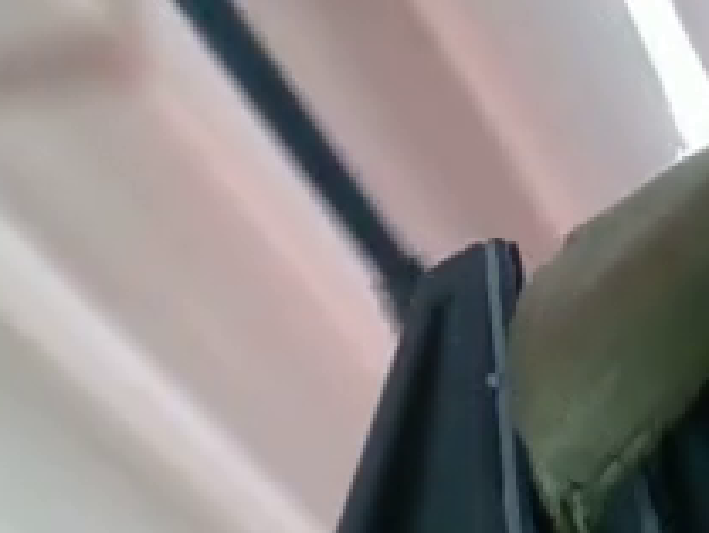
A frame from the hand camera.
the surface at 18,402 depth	85.2 cm
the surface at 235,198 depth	72.4 cm
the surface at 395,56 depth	67.1 cm
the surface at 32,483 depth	89.6 cm
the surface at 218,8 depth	42.4 cm
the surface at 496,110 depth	70.8 cm
